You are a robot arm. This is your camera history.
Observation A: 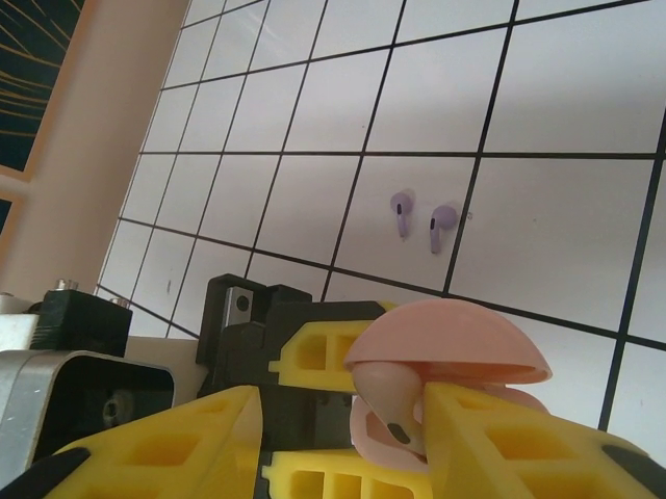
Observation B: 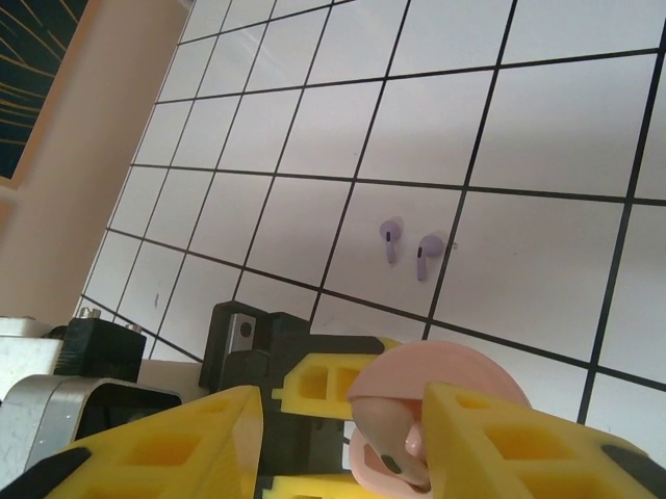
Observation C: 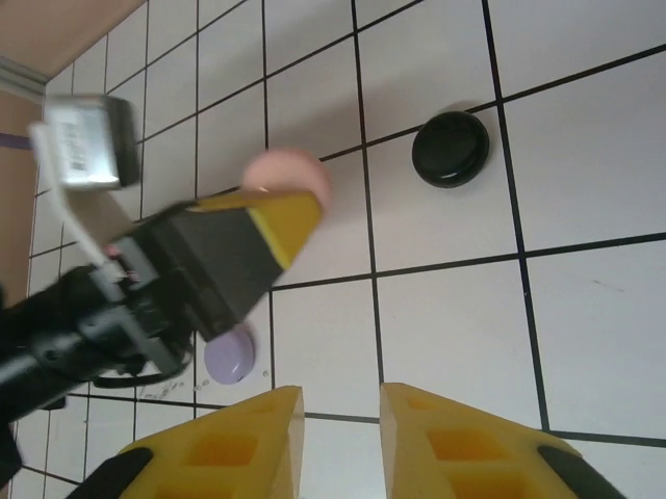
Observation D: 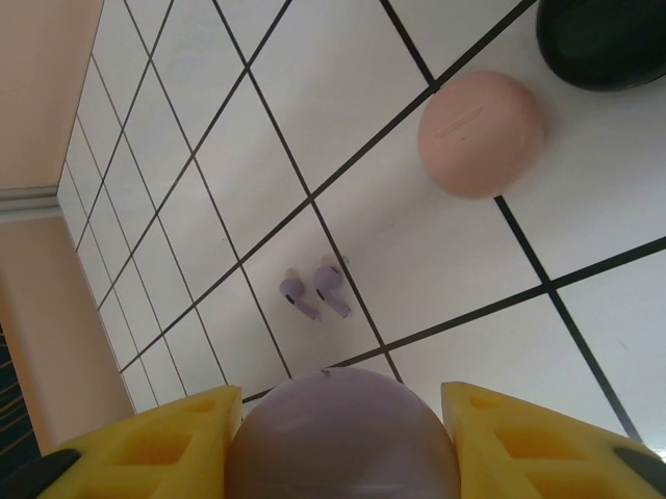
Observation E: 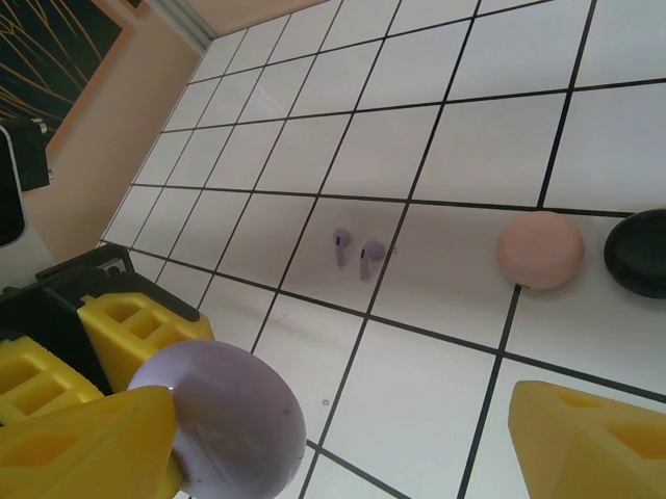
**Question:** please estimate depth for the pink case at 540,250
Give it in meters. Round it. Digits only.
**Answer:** 0.24

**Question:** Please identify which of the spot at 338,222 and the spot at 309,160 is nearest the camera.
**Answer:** spot at 338,222

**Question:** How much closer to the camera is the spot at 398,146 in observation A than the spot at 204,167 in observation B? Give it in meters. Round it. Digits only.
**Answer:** 0.17

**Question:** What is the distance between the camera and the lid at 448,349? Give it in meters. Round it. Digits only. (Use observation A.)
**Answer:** 0.09

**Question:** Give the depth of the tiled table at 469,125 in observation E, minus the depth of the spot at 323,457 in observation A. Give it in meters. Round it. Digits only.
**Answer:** 0.23

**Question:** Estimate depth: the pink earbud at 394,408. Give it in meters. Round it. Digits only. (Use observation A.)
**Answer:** 0.09

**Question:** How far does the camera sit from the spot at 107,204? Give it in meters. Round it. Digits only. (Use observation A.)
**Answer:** 0.63

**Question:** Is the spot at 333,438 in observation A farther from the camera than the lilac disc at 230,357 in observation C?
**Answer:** no

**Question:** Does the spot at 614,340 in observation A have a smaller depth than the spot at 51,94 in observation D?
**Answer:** yes

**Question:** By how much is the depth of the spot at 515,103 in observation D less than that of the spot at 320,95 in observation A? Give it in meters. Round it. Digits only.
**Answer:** 0.25

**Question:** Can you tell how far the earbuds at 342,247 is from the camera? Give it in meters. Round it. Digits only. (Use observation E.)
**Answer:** 0.35

